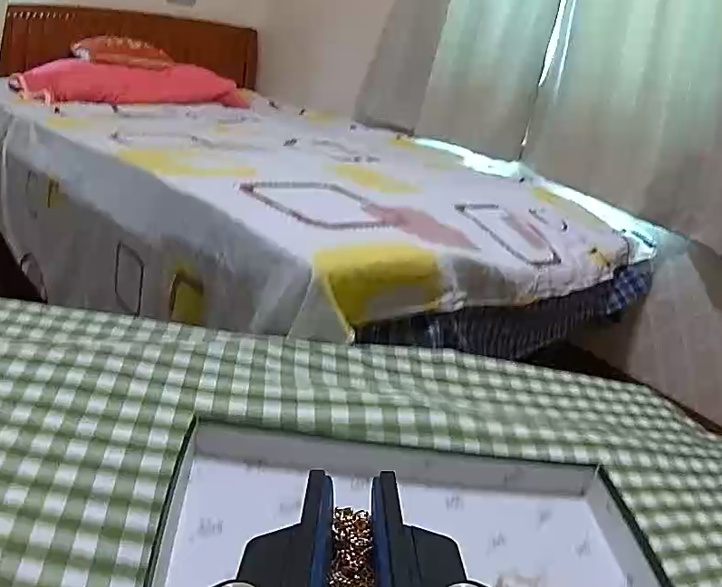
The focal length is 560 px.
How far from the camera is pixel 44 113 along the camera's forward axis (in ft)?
4.514

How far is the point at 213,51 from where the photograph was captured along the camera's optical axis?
100.30 inches

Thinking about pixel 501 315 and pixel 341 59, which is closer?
pixel 501 315

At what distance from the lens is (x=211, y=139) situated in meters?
1.284

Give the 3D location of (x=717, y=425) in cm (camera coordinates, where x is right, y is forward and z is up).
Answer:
(118.1, 154.0, -40.4)

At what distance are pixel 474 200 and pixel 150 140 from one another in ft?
2.410

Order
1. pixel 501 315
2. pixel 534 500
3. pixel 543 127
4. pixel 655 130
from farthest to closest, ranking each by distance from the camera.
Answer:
1. pixel 543 127
2. pixel 655 130
3. pixel 501 315
4. pixel 534 500

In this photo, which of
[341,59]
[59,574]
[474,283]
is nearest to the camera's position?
[59,574]

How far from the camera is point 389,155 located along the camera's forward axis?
162.5 cm

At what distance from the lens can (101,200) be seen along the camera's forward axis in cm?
90.6

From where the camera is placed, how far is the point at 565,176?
1.737 metres

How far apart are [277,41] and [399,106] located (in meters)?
0.964

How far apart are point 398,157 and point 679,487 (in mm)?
1320

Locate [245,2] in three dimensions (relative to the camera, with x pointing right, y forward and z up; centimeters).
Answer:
(-58.7, 260.1, 153.5)

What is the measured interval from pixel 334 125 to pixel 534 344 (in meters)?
1.288

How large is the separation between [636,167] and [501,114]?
507mm

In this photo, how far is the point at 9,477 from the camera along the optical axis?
30.3 centimetres

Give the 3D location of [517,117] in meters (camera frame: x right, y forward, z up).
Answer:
(0.542, 1.836, 0.622)

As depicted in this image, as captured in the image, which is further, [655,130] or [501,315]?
[655,130]

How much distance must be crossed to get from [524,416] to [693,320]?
1.344 meters

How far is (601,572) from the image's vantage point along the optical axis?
1.113ft

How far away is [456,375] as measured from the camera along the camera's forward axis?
61.2 cm
